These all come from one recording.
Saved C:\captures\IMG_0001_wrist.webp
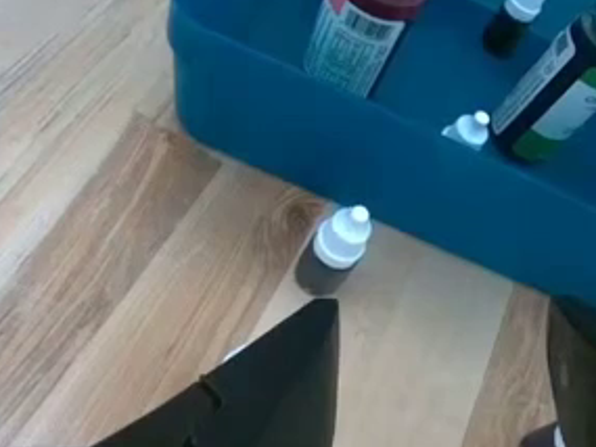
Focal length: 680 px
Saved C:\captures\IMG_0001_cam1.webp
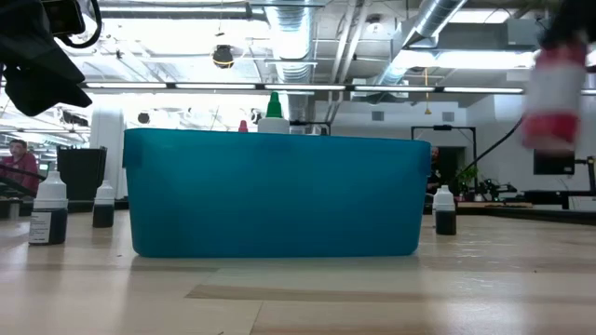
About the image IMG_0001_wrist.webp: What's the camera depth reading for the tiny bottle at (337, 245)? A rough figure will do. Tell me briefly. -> It's roughly 24 centimetres from the lens.
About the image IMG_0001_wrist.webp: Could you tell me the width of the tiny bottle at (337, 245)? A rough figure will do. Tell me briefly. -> Somewhere near 2 centimetres.
